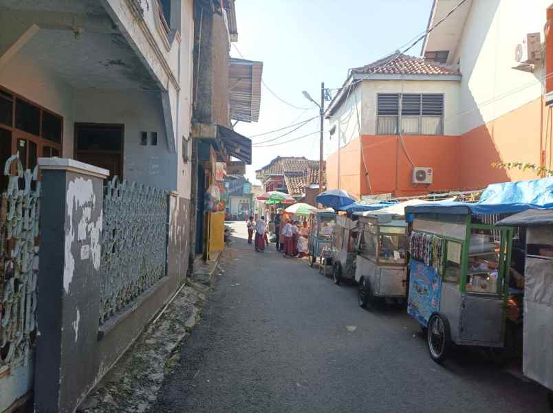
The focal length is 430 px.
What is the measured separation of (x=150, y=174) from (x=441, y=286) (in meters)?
5.44

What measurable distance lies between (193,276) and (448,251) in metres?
6.40

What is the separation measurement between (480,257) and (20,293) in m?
5.46

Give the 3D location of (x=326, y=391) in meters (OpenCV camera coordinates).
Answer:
(0.56, 2.08, 4.83)

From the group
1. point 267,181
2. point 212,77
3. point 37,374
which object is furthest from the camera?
point 267,181

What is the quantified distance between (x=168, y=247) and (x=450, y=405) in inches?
201

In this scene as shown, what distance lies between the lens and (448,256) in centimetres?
618

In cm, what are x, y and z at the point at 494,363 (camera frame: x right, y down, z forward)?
(306, 220, 604)

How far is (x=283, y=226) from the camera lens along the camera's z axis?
69.3 ft

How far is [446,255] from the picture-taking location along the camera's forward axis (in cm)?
623

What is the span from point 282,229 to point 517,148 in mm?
11333

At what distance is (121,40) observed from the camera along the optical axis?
5500 millimetres

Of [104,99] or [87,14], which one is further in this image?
[104,99]

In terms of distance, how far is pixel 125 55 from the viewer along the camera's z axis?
19.8 ft

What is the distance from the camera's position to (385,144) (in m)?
17.1

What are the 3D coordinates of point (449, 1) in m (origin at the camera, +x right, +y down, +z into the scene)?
(6.25, -7.40, 15.52)

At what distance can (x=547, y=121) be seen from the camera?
10.4 meters

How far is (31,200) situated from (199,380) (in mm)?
2919

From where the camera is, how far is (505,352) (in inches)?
235

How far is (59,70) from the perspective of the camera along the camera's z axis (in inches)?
264

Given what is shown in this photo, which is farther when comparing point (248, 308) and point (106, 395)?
point (248, 308)

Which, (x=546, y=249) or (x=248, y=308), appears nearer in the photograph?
(x=546, y=249)

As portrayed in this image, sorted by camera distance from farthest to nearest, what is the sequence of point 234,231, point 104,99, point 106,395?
point 234,231
point 104,99
point 106,395
